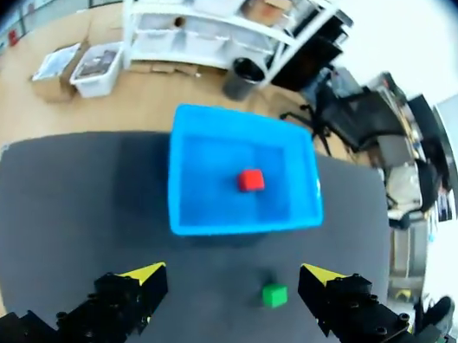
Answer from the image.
Q: If a report wrongly lists one of the red cube seen at (250, 180) or the box seen at (186, 196) as the smaller, which one does it list?
A: The box.
Q: If only a small patch of counter is free, is the red cube seen at (250, 180) the better one to put there rather than the box seen at (186, 196)?
A: Yes.
